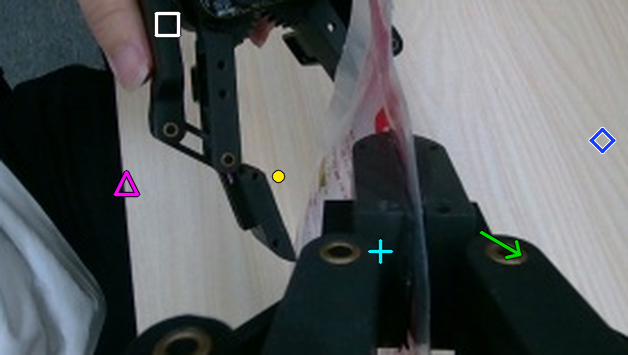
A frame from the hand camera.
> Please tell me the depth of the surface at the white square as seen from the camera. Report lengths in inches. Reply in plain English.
I'd say 6.6 inches.
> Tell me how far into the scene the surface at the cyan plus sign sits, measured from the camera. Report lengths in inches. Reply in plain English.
The camera is 3.2 inches from the surface at the cyan plus sign.
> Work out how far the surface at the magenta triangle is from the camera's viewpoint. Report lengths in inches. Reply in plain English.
It's roughly 14.0 inches from the lens.
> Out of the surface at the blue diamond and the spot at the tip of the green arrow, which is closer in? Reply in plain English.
It's the spot at the tip of the green arrow.
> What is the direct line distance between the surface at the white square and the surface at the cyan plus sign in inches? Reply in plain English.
Roughly 4.9 inches in a straight line.
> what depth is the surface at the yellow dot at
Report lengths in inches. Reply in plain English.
About 14.1 inches.
